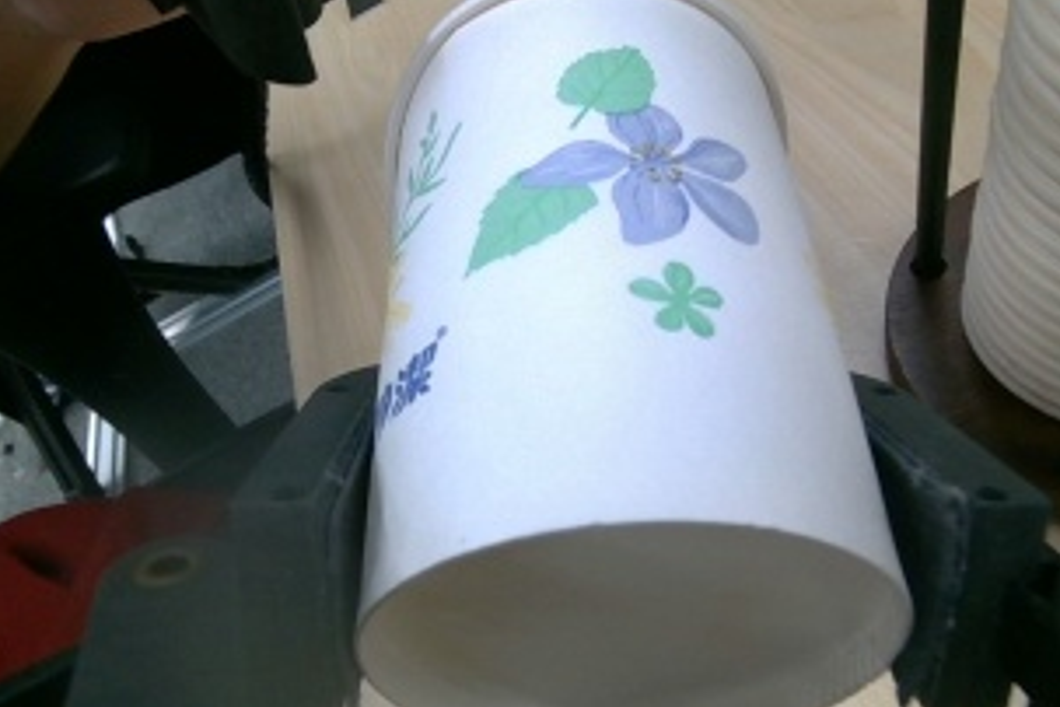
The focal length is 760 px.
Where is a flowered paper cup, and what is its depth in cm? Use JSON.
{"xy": [634, 593], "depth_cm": 5.9}
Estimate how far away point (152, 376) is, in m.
0.482
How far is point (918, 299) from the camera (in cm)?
19.7
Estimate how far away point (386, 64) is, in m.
0.382
